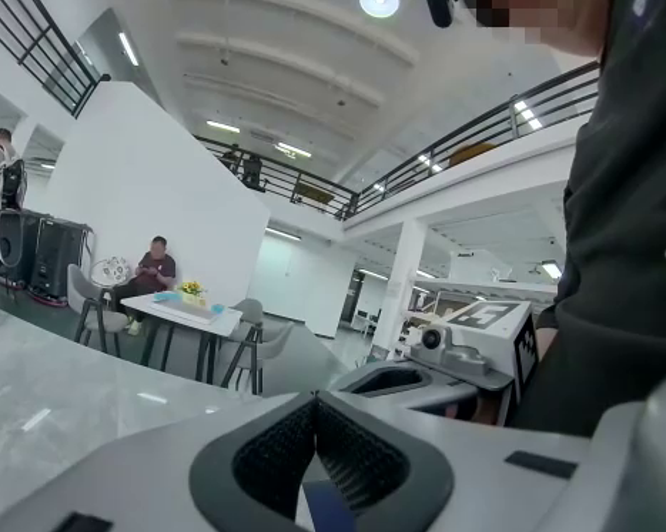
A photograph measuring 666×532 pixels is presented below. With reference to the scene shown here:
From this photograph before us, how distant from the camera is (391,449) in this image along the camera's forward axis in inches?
2.29

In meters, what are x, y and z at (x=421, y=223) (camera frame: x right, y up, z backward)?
(1.173, 0.575, -2.787)

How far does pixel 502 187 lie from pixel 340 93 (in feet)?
16.202

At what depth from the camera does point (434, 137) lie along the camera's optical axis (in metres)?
4.779

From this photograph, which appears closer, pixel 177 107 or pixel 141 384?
pixel 141 384

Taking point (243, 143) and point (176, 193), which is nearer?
point (176, 193)

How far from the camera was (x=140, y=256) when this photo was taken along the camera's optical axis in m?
2.260

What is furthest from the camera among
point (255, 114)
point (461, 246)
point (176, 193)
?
point (255, 114)

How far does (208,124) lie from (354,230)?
6.054m

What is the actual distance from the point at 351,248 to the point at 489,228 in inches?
129.00

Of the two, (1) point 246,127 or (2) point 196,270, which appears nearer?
(2) point 196,270

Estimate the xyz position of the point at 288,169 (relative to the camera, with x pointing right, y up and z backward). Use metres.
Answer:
(-1.008, 2.313, -4.844)

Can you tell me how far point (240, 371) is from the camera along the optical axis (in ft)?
6.074

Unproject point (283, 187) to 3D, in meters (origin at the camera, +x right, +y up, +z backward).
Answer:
(-1.142, 1.859, -4.856)

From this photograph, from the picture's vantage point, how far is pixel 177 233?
2.495 metres

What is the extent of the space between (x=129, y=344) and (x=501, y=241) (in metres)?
5.324

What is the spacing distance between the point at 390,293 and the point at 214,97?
288.91 inches

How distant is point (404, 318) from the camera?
2499 mm

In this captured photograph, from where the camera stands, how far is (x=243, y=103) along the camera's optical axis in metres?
5.402

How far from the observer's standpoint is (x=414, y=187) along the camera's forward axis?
108.62 inches

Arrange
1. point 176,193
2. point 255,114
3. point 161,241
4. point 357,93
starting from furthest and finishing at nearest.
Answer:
point 255,114 > point 357,93 > point 176,193 > point 161,241

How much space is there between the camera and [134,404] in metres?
0.312

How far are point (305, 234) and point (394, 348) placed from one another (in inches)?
154.13
